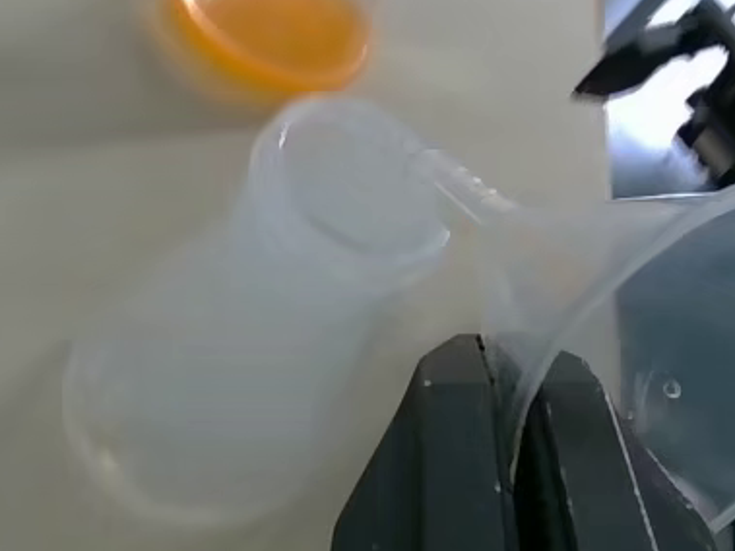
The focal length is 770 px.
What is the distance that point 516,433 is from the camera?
7.2 cm

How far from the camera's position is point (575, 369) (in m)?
0.08

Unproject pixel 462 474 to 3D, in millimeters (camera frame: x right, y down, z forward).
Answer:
(8, 17, 63)

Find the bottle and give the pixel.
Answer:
[249,356]

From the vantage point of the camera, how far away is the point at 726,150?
0.30m

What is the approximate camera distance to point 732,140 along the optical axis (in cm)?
29.9

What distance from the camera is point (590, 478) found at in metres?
0.06

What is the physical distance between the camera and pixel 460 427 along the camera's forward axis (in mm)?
68

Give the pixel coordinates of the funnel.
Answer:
(728, 328)

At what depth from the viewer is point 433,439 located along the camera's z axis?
0.07 meters

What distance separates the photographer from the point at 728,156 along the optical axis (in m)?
0.30
